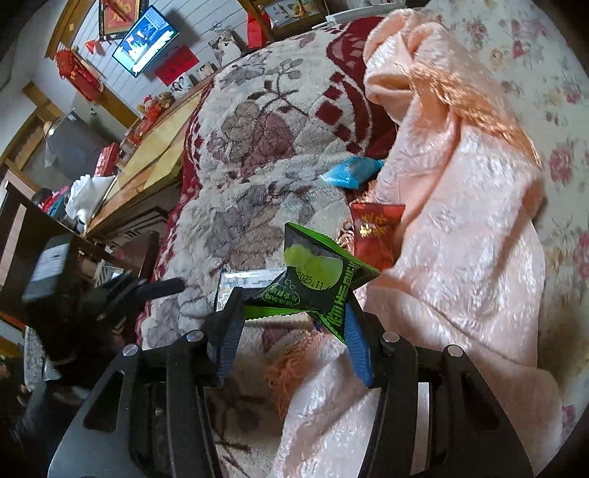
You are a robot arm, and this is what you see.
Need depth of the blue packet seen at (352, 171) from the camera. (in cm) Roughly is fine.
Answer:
23 centimeters.
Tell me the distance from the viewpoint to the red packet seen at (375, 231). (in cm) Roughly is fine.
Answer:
19 centimeters.
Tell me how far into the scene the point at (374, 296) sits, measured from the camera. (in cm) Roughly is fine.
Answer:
14 centimeters.
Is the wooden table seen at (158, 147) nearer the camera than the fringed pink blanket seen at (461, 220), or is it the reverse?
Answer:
The fringed pink blanket.
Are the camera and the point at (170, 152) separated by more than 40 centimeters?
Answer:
Yes.
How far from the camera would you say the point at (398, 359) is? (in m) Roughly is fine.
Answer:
0.06 meters.
